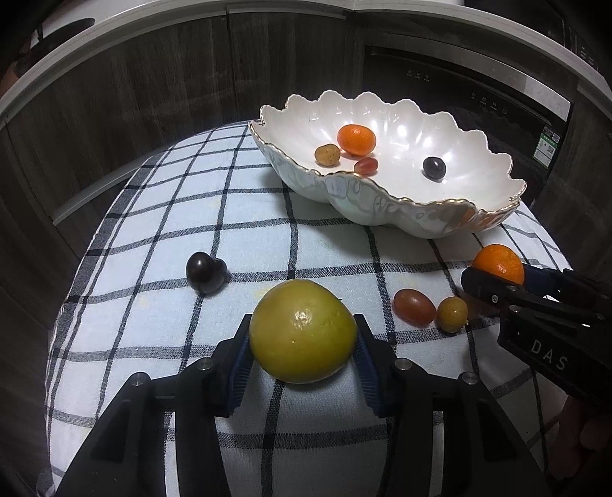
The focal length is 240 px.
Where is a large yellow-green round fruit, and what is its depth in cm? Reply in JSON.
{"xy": [302, 333], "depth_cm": 8.3}
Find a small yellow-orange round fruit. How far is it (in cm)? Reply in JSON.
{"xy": [355, 138], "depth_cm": 23.6}
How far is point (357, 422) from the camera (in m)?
0.099
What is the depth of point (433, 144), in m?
0.264
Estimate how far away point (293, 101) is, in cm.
25.2
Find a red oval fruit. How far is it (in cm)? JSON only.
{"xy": [366, 166], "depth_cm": 22.4}
